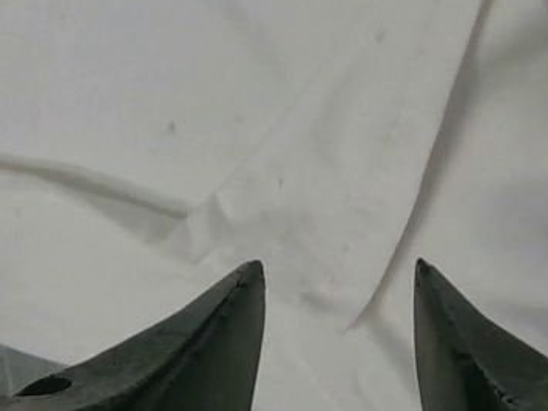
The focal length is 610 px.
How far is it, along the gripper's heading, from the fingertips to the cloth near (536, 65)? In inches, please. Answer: 3.2 in
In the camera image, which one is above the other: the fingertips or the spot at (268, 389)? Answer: the fingertips
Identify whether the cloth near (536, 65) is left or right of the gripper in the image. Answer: right
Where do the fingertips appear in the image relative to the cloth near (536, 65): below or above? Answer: below
